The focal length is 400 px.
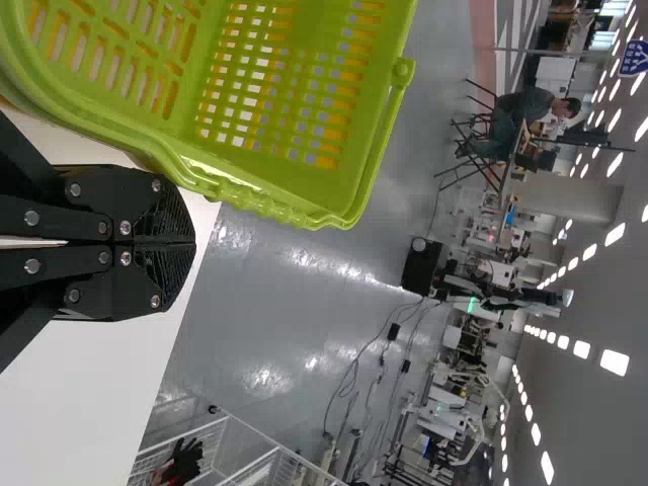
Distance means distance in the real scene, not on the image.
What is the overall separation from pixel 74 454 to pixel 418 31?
3178 millimetres

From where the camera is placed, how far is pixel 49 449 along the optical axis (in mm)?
376

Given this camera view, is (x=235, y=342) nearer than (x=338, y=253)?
Yes

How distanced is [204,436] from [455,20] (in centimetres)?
381.4

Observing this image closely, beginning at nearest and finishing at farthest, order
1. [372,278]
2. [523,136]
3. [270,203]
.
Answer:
1. [270,203]
2. [372,278]
3. [523,136]

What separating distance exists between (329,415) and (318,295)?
4.652 feet

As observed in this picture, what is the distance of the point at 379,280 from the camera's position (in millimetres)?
3627

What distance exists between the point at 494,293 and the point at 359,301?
1.568 meters

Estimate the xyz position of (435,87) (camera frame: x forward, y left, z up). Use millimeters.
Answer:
(3625, -978, 1401)

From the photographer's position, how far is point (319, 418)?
3.203 meters

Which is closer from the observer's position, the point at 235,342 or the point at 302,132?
the point at 302,132

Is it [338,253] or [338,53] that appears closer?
[338,53]

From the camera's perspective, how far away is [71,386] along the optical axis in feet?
1.242

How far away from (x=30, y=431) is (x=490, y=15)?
225.49 inches

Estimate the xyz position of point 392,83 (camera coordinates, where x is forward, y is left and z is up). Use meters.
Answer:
(0.314, -0.050, 0.125)

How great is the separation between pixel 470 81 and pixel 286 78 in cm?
474.3

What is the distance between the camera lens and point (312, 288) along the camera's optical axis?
8.048ft

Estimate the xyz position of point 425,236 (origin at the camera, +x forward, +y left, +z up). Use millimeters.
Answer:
(4818, -1171, 52)

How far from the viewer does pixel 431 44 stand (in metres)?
3.212

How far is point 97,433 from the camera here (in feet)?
1.380

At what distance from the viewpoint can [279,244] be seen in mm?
1996

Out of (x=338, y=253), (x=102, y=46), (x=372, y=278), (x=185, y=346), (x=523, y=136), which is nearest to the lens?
(x=102, y=46)

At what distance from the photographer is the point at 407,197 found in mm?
3719
